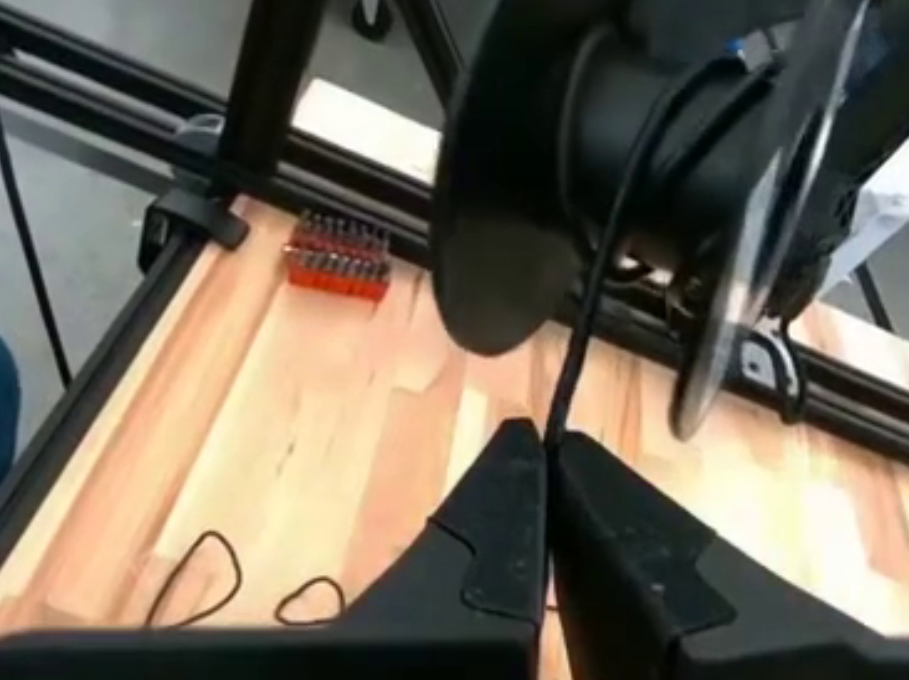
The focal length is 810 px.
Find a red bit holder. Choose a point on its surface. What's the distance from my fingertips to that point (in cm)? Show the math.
Where the fingertips would meet: pixel (548, 458), depth ≈ 10.9 cm
Red bit holder: pixel (336, 251), depth ≈ 53.0 cm
Ahead = object depth - fingertip depth = 53.0 - 10.9 = 42.1 cm
Right of the fingertips ≈ -9.9 cm
Down from the fingertips ≈ -6.5 cm
Straight-line distance = √(ahead² + right² + down²) = √(42.1² + (-9.9)² + (-6.5)²) = 43.7 cm
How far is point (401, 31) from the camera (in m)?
2.452
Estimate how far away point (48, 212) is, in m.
1.443
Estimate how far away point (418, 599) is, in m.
0.061
